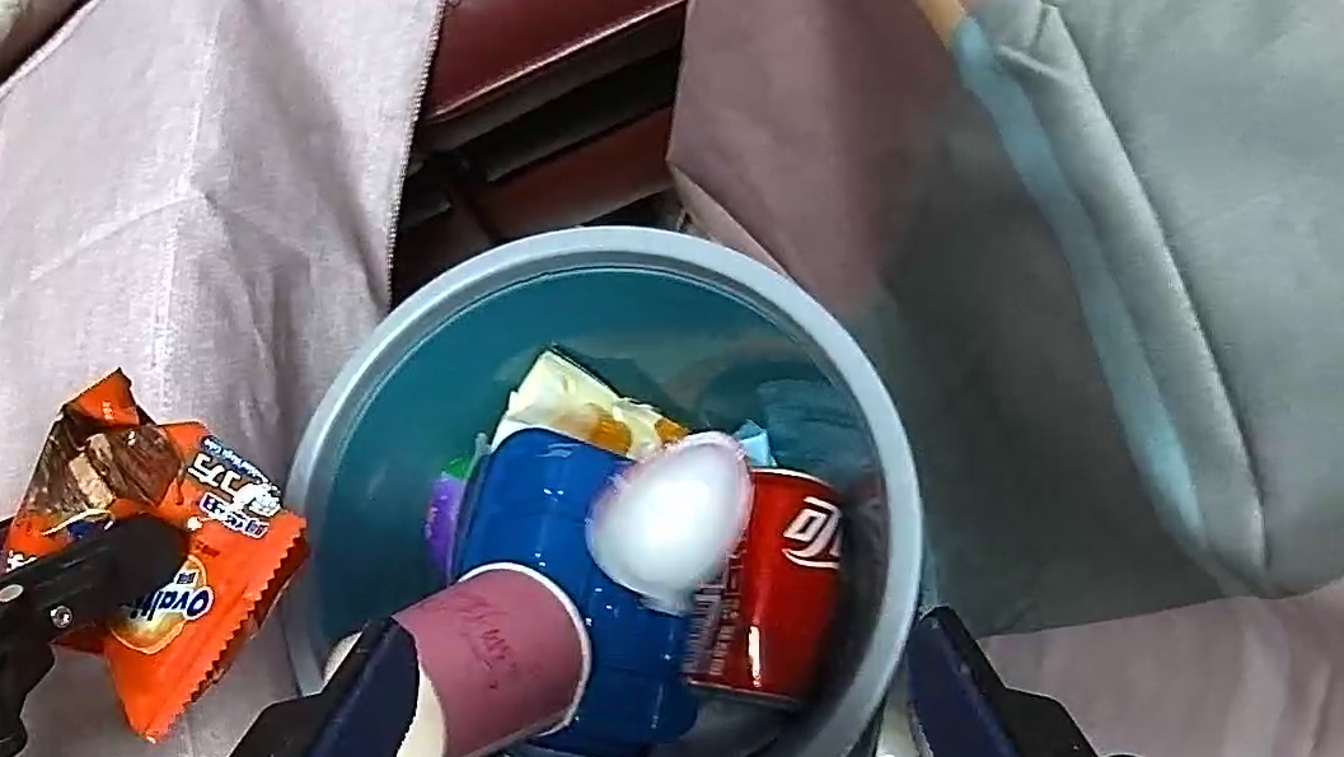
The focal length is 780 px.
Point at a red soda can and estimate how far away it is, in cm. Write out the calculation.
Position in the image: (783, 582)
Edge pixels: (746, 696), (815, 479)
Apparent size = √((815 − 746)² + (696 − 479)²) = 228 px
Actual size ≈ 9.0 cm
Depth = focal length × actual size ÷ apparent size = 780 × 9.0 ÷ 228 = 30.8 cm
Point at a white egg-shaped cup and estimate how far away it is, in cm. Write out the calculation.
Position in the image: (669, 512)
Edge pixels: (623, 585), (733, 439)
Apparent size = √((733 − 623)² + (585 − 439)²) = 183 px
Actual size ≈ 7.3 cm
Depth = focal length × actual size ÷ apparent size = 780 × 7.3 ÷ 183 = 31.1 cm
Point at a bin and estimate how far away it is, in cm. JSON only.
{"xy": [605, 263], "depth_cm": 29.9}
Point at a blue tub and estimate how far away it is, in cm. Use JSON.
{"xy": [535, 531], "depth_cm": 30.8}
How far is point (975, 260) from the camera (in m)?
0.215
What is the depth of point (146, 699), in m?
0.135
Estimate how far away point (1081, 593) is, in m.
0.200
